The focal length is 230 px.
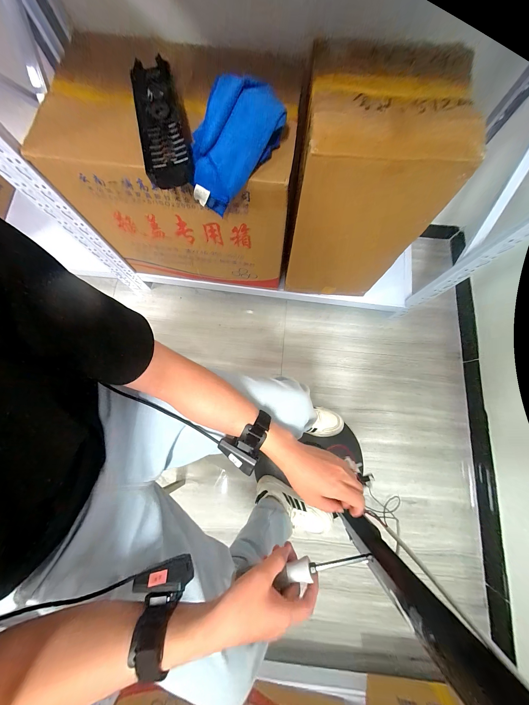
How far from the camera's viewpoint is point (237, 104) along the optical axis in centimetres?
41.7

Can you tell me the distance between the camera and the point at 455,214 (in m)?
1.013

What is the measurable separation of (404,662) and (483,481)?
27.40 inches

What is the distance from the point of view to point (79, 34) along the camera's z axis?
60.2 centimetres

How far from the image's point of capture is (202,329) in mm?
1004

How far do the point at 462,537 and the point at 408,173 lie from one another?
4.110 feet

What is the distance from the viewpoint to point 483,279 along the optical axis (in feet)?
2.924

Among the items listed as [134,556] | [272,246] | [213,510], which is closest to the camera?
[134,556]

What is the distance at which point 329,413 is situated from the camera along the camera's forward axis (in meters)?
0.853

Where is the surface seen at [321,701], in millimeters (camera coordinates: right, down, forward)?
(161, 989, 643)

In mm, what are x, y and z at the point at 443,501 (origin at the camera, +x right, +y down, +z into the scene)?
(715, 594, 905)

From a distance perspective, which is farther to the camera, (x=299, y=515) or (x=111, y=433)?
(x=299, y=515)

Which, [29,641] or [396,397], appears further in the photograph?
[396,397]

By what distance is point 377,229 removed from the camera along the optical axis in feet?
1.885

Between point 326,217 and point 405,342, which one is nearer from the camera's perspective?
point 326,217

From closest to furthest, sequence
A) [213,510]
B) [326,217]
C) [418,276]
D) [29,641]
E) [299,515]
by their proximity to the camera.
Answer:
[29,641]
[326,217]
[299,515]
[213,510]
[418,276]

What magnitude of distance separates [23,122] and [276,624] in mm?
1068

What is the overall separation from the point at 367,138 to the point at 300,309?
678 mm

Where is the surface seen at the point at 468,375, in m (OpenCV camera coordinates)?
(0.916, 0.103, 1.019)

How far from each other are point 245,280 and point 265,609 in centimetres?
83.8

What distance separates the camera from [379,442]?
36.89 inches

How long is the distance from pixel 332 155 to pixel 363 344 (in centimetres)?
76.3

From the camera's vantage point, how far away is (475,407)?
1001 mm
